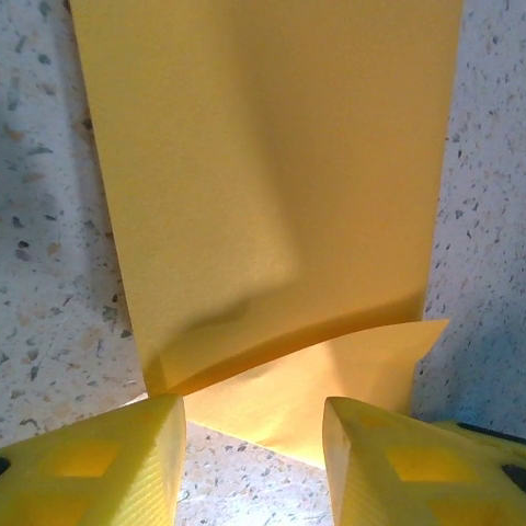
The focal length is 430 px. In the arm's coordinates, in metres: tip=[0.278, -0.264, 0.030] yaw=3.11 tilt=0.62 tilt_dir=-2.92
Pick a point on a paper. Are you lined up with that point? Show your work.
Paper: pixel (271, 132)
Going straight down, the gripper lands at: (214, 380)
Gap right in the image ≈ 0.018 m
Gap up in the image ≈ 0.060 m
Image right, in the arm's axes = (cos(yaw), sin(yaw)) = (cos(3.11), sin(3.11)) = (-1.000, 0.032)
Image up, in the arm's axes = (-sin(yaw), cos(yaw)) = (-0.032, -1.000)
Move = gap right × image right + gap up × image up = 0.018 × (-1.000, 0.032) + 0.060 × (-0.032, -1.000) = (-0.020, -0.059) m
New position = tip + move = (0.278, -0.264) + (-0.020, -0.059) = (0.258, -0.323) m
Length of the move = √((-0.020)² + (-0.059)²) = 0.062 m
Lined up (within 0.02 m)? 0.062 ≥ 0.02, so no
